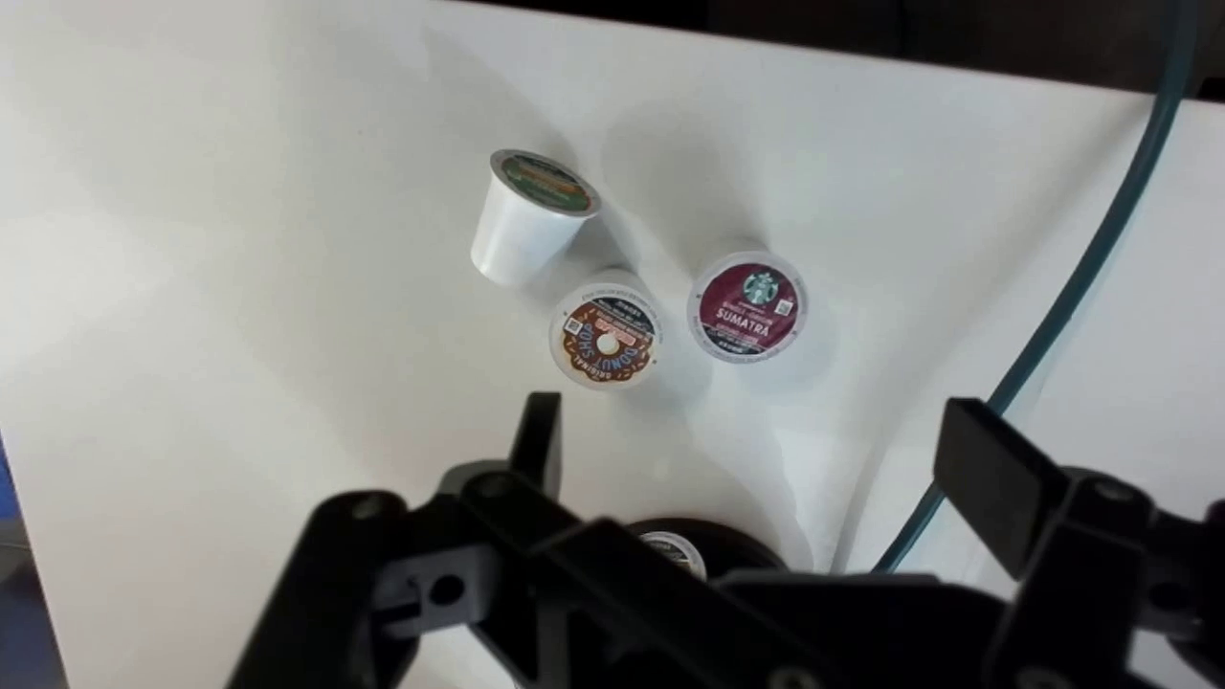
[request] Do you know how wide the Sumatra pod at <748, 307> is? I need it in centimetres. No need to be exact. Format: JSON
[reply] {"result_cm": 5}
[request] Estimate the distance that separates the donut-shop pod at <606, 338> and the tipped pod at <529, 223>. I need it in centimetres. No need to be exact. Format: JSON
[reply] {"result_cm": 6}
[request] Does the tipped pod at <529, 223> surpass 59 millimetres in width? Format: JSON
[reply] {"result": false}
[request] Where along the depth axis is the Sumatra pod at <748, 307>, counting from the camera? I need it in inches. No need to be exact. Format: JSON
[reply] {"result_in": 12}
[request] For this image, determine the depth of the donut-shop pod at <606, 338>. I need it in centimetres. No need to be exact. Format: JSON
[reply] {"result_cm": 30}
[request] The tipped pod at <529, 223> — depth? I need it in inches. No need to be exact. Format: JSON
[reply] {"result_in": 11}
